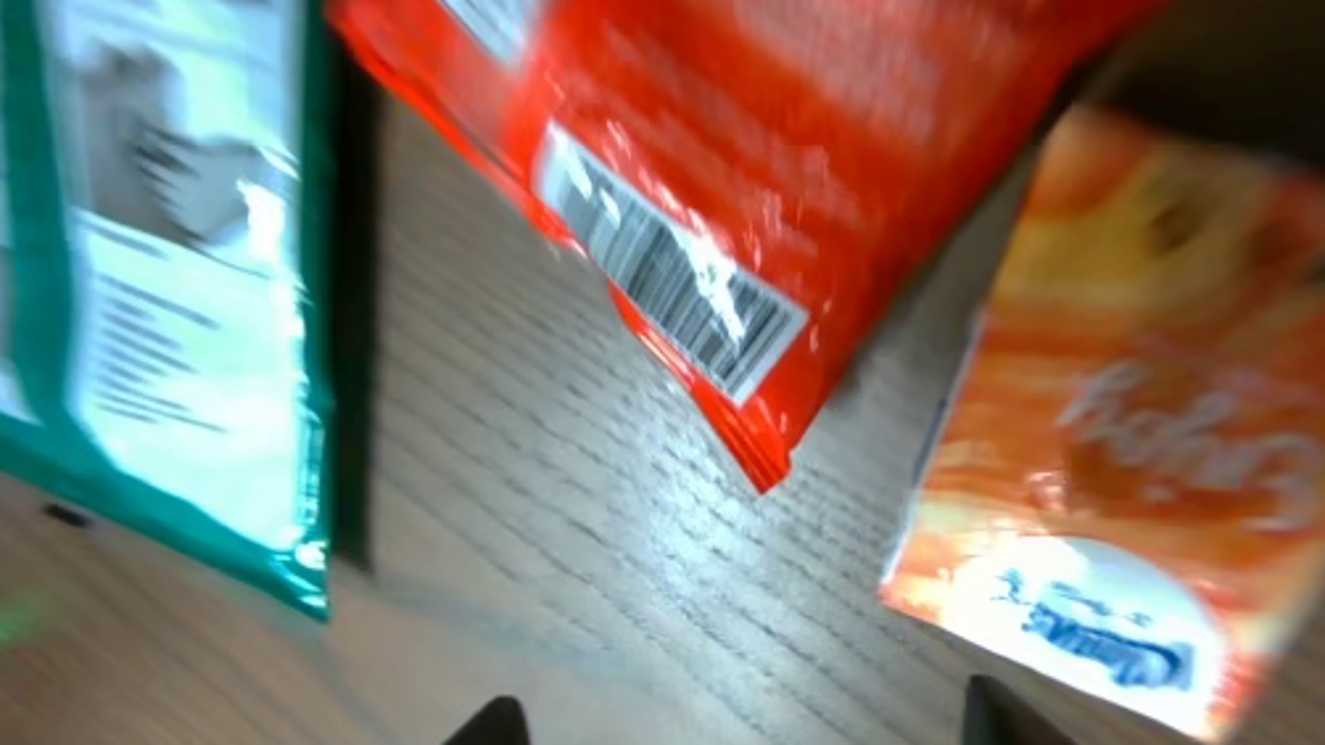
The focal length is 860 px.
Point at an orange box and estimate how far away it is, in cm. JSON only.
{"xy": [1241, 320], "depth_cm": 10.8}
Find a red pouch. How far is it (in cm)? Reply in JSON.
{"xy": [748, 133], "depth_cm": 11.2}
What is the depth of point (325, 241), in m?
0.162
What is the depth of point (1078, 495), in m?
0.120
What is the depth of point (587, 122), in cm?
11.5
